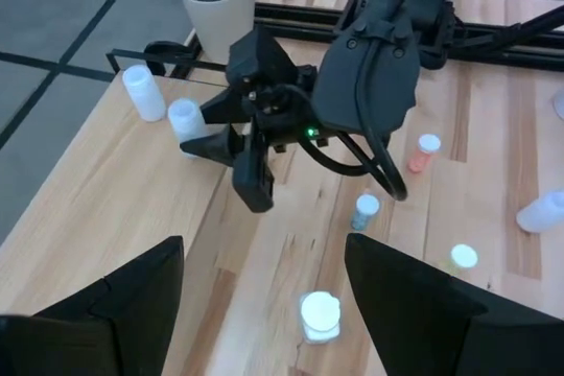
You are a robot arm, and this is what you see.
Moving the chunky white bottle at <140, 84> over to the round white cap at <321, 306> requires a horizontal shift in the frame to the right.
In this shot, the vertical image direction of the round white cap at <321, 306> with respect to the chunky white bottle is down.
